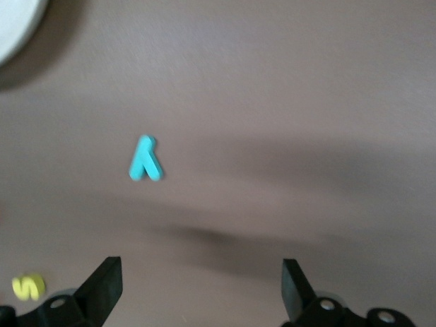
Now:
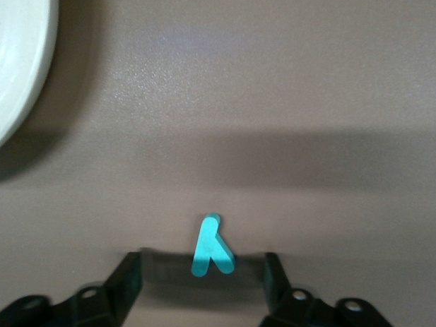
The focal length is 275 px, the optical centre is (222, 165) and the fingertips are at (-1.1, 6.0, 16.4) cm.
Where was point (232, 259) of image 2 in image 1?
[160, 172]
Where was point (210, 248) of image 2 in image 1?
[144, 160]
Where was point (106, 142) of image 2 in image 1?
[81, 72]
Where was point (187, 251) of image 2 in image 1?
[129, 161]
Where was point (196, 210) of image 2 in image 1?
[138, 131]
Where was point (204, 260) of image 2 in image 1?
[138, 166]
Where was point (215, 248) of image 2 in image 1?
[147, 161]
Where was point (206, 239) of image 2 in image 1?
[141, 152]
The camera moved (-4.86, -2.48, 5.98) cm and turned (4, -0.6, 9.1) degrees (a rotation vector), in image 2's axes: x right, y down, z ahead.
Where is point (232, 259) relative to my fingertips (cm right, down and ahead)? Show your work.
Same point in image 1: (160, 172)
Lens distortion: small
Corrected for the turn = (160, 172) rotated by (-4, 0.6, -9.1) degrees = (166, 201)
Shift in x = 166 - 232 = -66 px
Pixels from centre = 166 - 222 = -56 px
Depth = (focal length * move right - pixels from centre * move ahead) / shift = (275 * (-4.86) - (-56) * 5.98) / (-66) = (-1336.5 - (-334.88)) / (-66) = -1001.62 / (-66) = 15.2 cm
Right of the camera = (x - centre x) * depth / focal length = (232 - 222) * 15.2 / 275 = 0.6 cm
Down from the camera = (y - centre y) * depth / focal length = (259 - 165) * 15.2 / 275 = 5.2 cm
Offset = (right, down, depth) - fingertips = (0.6, 5.2, 15.2) - (-1.1, 6.0, 16.4) = (1.7, -0.8, -1.2) cm
Would the fingertips close on that exact spot? yes
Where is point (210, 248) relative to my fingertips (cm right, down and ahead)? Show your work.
Same point in image 1: (144, 160)
Lens distortion: small
Corrected for the turn = (144, 160) rotated by (-4, 0.6, -9.1) degrees = (149, 191)
Shift in x = 149 - 210 = -61 px
Pixels from centre = 149 - 222 = -73 px
Depth = (focal length * move right - pixels from centre * move ahead) / shift = (275 * (-4.86) - (-73) * 5.98) / (-61) = (-1336.5 - (-436.54)) / (-61) = -899.96 / (-61) = 14.8 cm
Right of the camera = (x - centre x) * depth / focal length = (210 - 222) * 14.8 / 275 = -0.6 cm
Down from the camera = (y - centre y) * depth / focal length = (248 - 165) * 14.8 / 275 = 4.5 cm
Offset = (right, down, depth) - fingertips = (-0.6, 4.5, 14.8) - (-1.1, 6.0, 16.4) = (0.5, -1.5, -1.6) cm
Would the fingertips close on that exact spot? maybe
